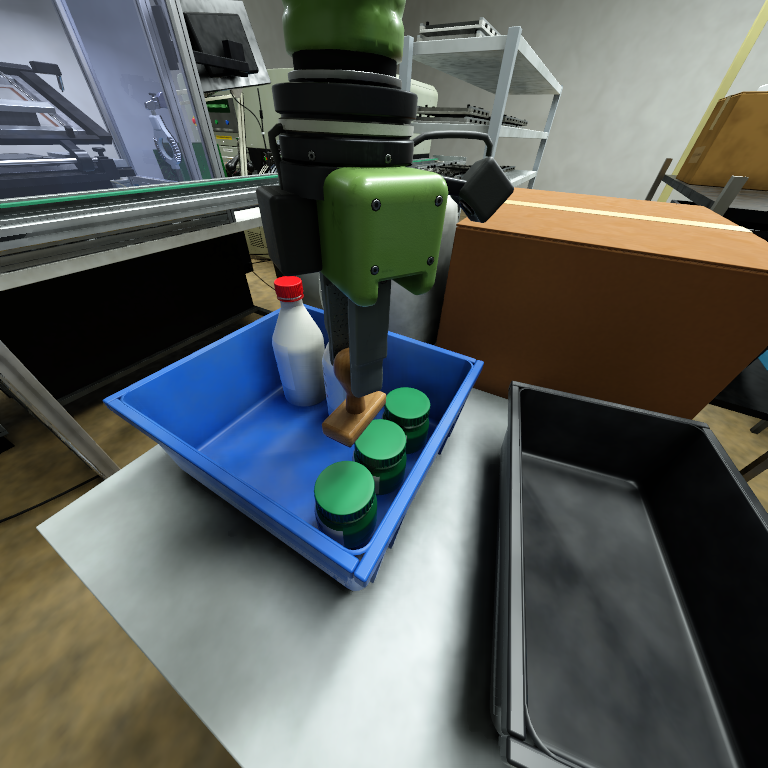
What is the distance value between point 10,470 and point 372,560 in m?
1.871

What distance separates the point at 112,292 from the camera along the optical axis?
1.367 meters

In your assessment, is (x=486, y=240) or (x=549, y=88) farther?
(x=549, y=88)

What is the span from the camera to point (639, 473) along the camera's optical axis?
384 mm

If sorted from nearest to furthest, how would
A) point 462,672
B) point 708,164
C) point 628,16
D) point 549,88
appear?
1. point 462,672
2. point 708,164
3. point 549,88
4. point 628,16

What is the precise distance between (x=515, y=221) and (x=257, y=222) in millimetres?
1446

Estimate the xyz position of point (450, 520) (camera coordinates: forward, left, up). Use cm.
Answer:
(34.7, -7.8, -15.9)

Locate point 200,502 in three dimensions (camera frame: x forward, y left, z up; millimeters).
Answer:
(353, 218, -141)

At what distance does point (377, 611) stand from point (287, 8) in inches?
15.38

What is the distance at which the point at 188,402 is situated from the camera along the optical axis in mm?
375

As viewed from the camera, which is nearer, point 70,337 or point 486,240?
point 486,240

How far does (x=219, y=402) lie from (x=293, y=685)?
12.57 inches

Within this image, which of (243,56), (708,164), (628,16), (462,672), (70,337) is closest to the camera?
(462,672)

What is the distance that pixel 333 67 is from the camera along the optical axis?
113 mm

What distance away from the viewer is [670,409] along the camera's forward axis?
0.397 metres

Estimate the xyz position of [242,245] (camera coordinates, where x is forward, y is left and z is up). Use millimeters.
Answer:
(2009, 956, 936)

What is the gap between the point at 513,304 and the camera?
1.362ft

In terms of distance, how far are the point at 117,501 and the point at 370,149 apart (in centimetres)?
45.0

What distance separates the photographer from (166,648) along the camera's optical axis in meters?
0.254

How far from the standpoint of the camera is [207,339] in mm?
2030

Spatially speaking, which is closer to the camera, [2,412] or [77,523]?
[77,523]

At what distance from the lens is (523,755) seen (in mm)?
150

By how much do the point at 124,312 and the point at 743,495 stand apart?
2009 millimetres
